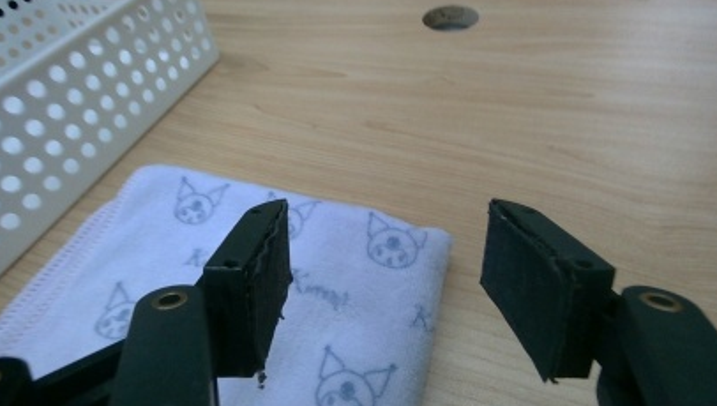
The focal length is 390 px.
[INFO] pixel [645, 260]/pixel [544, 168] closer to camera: pixel [645, 260]
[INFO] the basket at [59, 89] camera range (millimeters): 217
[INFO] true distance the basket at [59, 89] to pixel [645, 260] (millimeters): 321
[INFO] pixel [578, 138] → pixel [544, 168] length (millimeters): 34
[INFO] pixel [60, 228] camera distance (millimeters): 234
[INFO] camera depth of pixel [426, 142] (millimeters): 244
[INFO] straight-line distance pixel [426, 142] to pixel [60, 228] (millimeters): 235
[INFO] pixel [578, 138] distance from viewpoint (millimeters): 231
